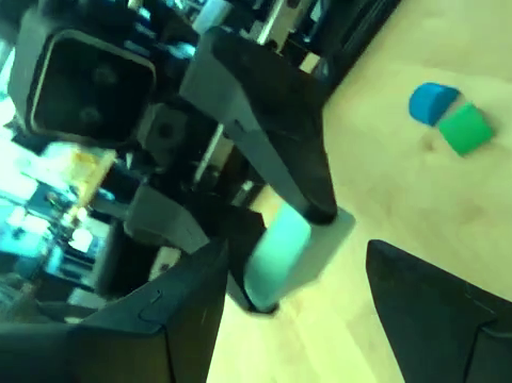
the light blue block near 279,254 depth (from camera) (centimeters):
10
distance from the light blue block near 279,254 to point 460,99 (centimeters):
28
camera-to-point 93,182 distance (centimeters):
207
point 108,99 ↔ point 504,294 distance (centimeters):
24
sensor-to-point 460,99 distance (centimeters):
30
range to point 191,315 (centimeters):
7
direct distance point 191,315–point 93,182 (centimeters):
222
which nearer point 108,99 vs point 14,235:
point 108,99
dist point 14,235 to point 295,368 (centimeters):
408
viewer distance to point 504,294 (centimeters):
20
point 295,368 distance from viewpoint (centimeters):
31
